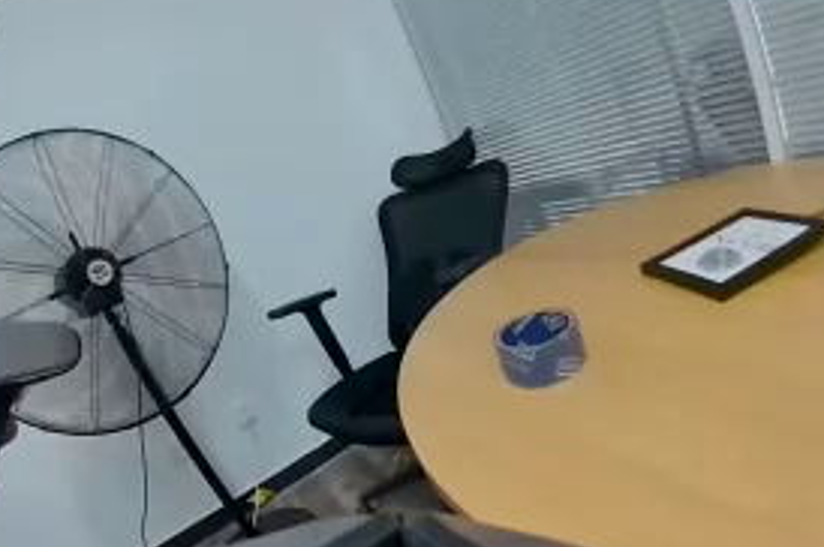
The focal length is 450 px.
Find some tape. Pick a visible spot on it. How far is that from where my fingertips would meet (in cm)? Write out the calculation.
Where the fingertips would meet: at (371, 503), depth ≈ 10.7 cm
Tape: at (539, 344), depth ≈ 45.8 cm
Ahead = object depth − fingertip depth = 45.8 − 10.7 = 35.1 cm
Right of the fingertips ≈ 15.3 cm
Down from the fingertips ≈ 0.2 cm
Straight-line distance = √(ahead² + right² + down²) = √(35.1² + 15.3² + 0.2²) = 38.3 cm
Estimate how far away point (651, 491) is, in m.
0.264
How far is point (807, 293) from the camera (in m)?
0.362
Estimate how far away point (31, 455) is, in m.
1.210
